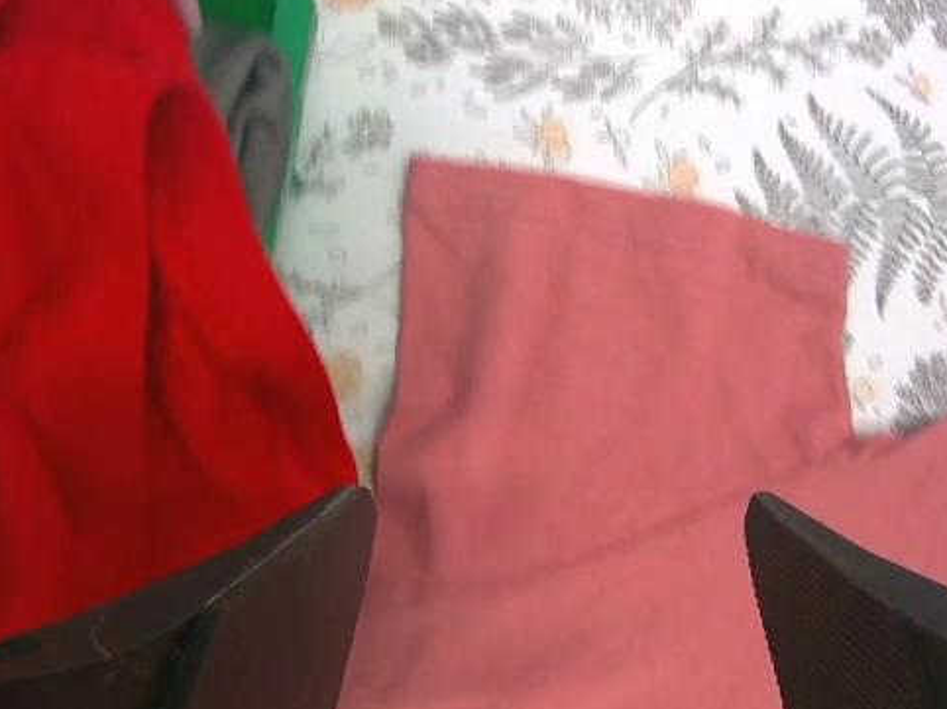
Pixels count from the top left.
Quick sanity check: is the pink cloth @ column 621, row 360 closer than 100 mm to the end effector tips? no
